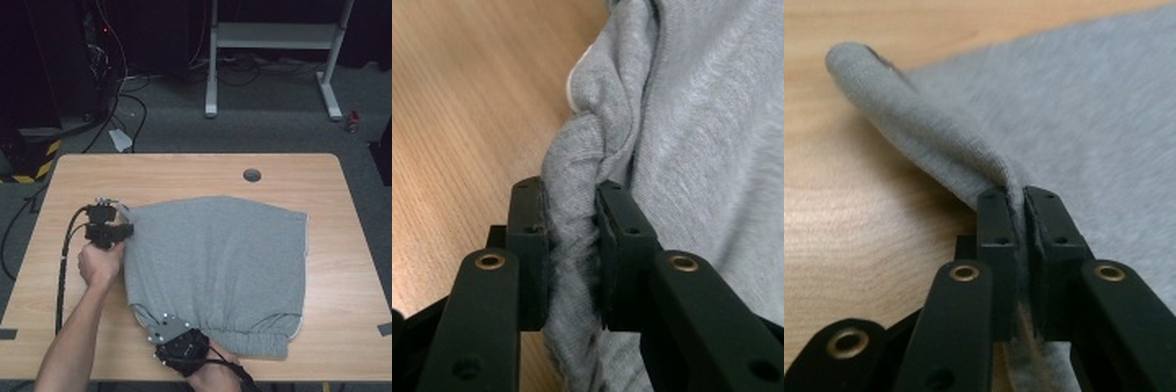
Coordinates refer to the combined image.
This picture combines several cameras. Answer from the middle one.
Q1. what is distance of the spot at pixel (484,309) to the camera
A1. 5.8 cm

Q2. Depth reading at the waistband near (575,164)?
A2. 10.5 cm

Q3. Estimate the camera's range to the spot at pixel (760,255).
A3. 13.6 cm

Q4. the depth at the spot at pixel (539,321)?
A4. 8.3 cm

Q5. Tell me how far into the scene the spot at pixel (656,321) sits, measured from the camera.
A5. 7.5 cm

